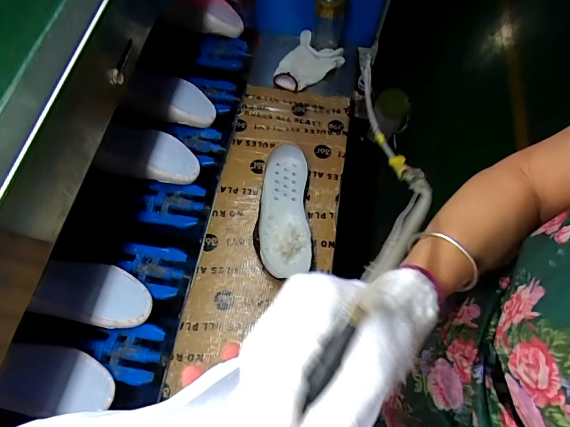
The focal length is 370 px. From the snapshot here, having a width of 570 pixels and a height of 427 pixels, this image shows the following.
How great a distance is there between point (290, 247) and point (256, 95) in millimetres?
330

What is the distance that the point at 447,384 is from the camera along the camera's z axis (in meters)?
0.340

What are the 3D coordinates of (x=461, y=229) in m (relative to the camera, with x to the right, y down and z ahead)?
(0.152, 0.014, 0.317)

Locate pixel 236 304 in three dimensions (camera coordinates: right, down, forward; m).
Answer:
(-0.080, 0.150, 0.607)

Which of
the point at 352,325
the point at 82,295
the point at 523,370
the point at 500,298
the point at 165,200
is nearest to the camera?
the point at 352,325

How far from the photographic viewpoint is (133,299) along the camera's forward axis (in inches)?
24.27

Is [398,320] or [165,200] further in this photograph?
[165,200]

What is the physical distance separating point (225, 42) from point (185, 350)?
63.2cm

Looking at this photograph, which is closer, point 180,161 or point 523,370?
point 523,370

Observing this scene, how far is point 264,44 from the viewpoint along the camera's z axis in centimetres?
77.1

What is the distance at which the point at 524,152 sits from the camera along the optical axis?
346 mm

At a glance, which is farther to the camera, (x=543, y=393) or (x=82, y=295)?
(x=82, y=295)

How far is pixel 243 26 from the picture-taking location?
2.640ft

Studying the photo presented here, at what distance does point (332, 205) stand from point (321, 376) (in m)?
0.504

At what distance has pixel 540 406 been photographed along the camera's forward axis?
0.216m

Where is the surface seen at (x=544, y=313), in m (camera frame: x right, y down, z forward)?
(0.155, 0.060, 0.221)

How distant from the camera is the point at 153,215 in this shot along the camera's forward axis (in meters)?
0.704

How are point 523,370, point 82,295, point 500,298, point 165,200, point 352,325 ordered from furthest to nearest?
point 165,200
point 82,295
point 500,298
point 523,370
point 352,325

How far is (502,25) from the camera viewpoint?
1.469 metres

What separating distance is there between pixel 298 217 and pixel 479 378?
1.268ft

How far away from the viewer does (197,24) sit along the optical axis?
0.797 m

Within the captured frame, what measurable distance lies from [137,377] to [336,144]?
53.5cm

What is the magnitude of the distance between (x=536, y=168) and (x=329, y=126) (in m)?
0.446
